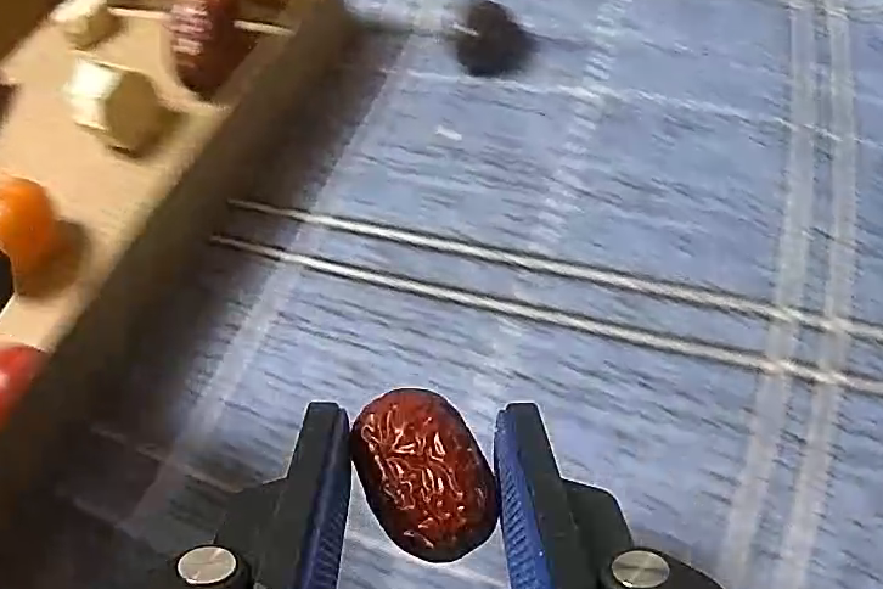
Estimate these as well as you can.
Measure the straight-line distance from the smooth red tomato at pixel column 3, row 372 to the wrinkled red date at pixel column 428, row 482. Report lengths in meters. About 0.135 m apart.
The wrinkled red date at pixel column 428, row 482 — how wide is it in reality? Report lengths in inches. Close to 0.8 in.
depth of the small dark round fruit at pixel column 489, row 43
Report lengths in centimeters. Close to 24.7 cm.
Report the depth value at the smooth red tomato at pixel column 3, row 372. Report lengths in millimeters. 181 mm from the camera.
